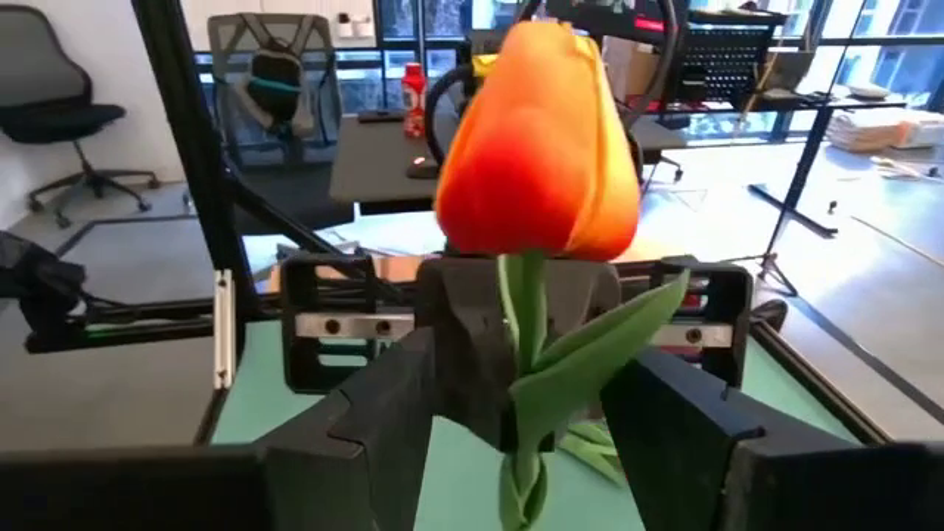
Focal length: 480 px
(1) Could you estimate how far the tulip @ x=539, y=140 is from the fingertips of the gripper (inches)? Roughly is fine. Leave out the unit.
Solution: 2
